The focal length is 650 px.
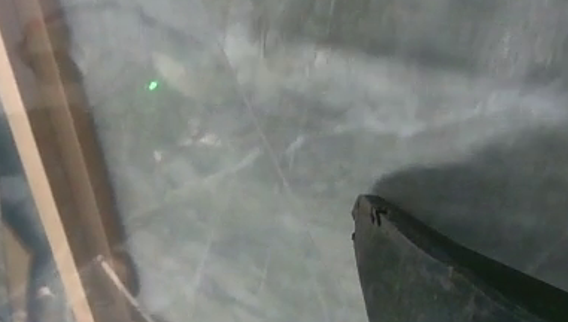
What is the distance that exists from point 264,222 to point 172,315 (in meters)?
0.083

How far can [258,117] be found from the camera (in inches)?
6.51

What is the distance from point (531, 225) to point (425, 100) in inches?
1.22

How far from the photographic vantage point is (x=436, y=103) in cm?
13.3

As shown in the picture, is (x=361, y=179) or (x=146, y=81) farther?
(x=146, y=81)

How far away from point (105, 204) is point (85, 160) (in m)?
0.020

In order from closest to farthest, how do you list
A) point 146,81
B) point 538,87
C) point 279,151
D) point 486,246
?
point 538,87, point 486,246, point 279,151, point 146,81

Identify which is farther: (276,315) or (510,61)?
(276,315)

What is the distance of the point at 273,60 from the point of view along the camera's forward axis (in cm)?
15.3

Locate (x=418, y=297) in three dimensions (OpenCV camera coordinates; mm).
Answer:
(22, 22, 113)

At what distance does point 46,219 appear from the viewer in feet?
0.754

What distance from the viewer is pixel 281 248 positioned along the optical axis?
185mm

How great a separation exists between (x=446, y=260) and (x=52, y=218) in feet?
0.530

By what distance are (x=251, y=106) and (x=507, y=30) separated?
0.222 feet

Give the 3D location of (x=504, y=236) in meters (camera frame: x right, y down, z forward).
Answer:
(0.043, 0.015, 0.138)

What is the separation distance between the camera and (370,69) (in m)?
0.138

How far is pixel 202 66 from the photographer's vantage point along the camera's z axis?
6.67 inches

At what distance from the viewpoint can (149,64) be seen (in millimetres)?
183

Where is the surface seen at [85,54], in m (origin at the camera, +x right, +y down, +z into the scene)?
(-0.064, -0.034, 0.200)

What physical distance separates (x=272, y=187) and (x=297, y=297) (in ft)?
0.120

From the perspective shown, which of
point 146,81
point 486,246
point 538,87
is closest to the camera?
point 538,87

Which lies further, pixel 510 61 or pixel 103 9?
pixel 103 9

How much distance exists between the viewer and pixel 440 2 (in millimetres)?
122
